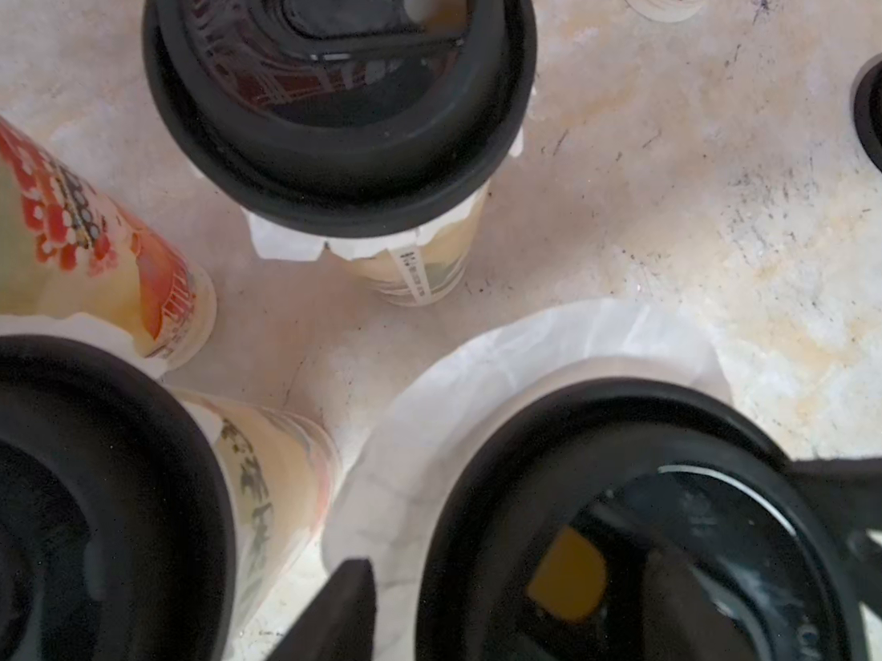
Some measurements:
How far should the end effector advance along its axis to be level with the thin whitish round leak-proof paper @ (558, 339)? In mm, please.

28 mm.

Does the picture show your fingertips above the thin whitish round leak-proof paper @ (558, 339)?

No.

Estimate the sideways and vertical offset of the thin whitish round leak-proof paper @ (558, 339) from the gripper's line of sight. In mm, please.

11 mm right, 30 mm up.

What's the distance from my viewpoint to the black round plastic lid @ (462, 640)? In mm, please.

86 mm.

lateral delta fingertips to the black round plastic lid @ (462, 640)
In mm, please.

7 mm left.

